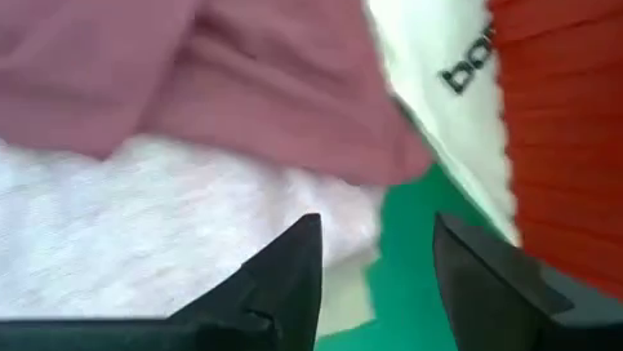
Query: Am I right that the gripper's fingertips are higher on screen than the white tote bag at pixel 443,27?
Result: no
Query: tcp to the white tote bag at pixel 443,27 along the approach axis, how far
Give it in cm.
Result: 26.5
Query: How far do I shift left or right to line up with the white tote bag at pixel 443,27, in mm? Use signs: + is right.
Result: 75
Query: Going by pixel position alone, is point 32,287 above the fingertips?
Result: no
